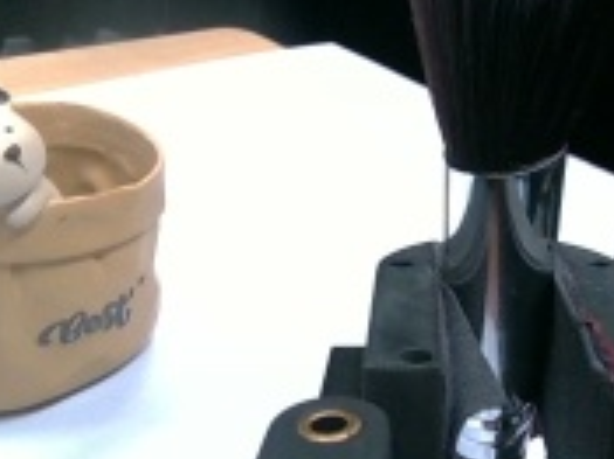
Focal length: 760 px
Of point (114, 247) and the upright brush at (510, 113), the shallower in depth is the upright brush at (510, 113).
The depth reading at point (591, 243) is 16.6 inches.
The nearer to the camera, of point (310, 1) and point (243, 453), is point (243, 453).
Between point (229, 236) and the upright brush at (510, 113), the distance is 11.8 inches.
